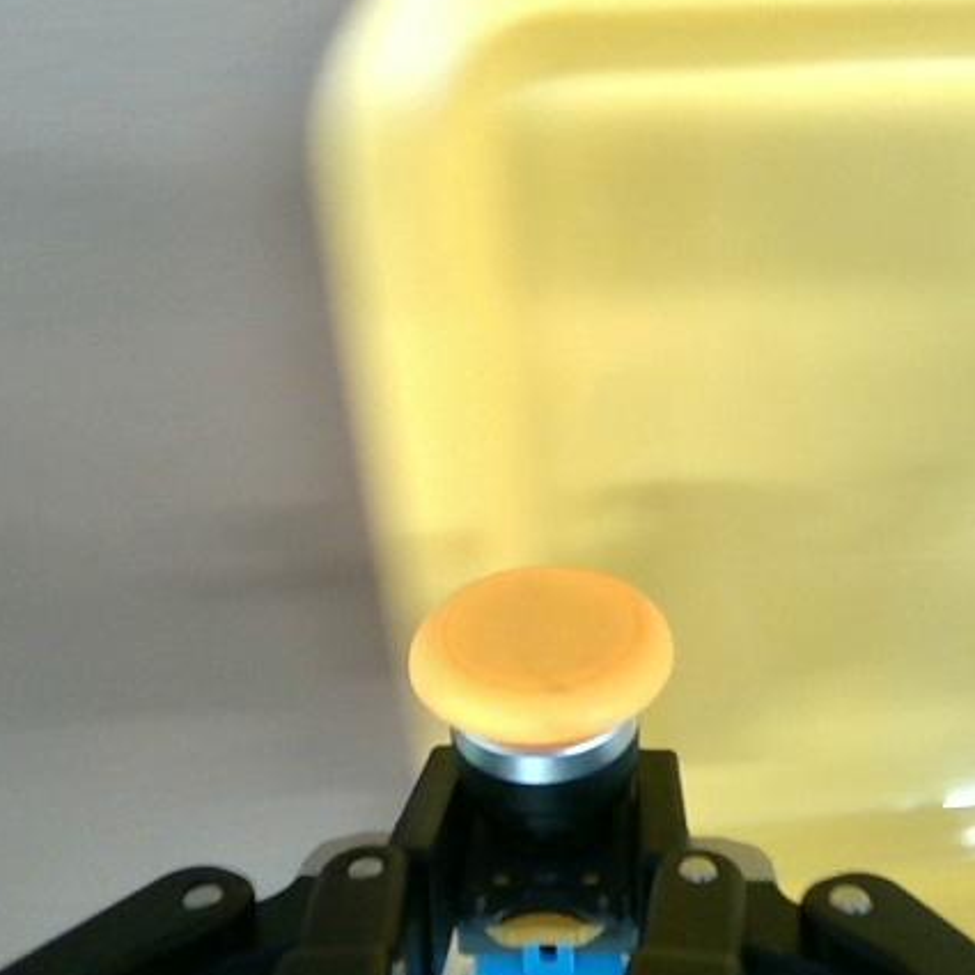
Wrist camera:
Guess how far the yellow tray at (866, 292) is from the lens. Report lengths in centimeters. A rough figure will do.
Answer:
19 cm or so.
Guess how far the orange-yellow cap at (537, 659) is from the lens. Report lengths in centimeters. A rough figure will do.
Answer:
13 cm or so.
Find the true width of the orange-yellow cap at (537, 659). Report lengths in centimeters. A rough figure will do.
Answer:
4 cm
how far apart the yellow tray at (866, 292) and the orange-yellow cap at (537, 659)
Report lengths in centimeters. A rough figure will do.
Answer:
Around 11 cm, point to point.
